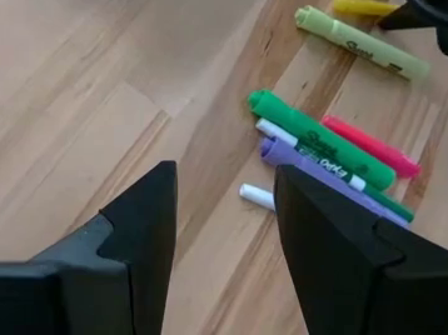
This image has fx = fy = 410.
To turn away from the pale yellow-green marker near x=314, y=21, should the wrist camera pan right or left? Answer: Left
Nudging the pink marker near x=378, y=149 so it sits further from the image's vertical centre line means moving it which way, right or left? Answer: Right
